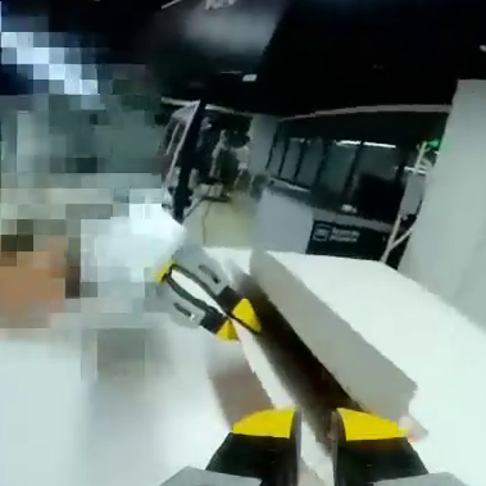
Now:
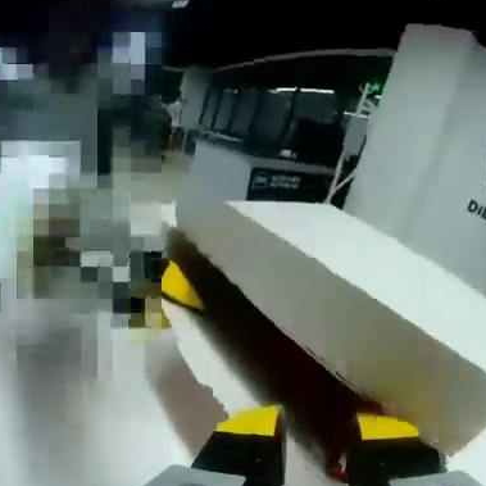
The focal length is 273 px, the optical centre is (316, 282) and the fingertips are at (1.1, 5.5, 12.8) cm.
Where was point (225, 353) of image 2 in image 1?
[281, 366]
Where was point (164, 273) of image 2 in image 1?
[234, 302]
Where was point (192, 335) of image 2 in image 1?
[254, 350]
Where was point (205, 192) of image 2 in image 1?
[270, 240]
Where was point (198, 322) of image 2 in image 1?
[259, 341]
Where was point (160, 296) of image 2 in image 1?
[228, 316]
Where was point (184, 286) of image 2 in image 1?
[249, 312]
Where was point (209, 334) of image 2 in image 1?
[269, 351]
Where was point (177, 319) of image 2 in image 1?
[240, 337]
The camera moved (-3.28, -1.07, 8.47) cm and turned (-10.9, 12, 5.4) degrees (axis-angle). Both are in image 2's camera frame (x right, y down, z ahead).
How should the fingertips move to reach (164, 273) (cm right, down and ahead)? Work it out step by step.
Match in image 1: (234, 302)
Lens distortion: too large to triangulate
Depth by eye ~ 17.0 cm
Right of the camera ~ -10.7 cm
Down from the camera ~ -0.6 cm
Offset = (right, down, depth) - fingertips = (-10.7, -0.6, 17.0) - (1.1, 5.5, 12.8) = (-11.8, -6.1, 4.2) cm
Between the fingers? no
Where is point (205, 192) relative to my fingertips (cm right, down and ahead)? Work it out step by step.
Match in image 1: (270, 240)
Lens distortion: too large to triangulate
Depth by eye ~ 16.9 cm
Right of the camera ~ -7.6 cm
Down from the camera ~ -6.2 cm
Offset = (right, down, depth) - fingertips = (-7.6, -6.2, 16.9) - (1.1, 5.5, 12.8) = (-8.7, -11.7, 4.1) cm
Between the fingers? no
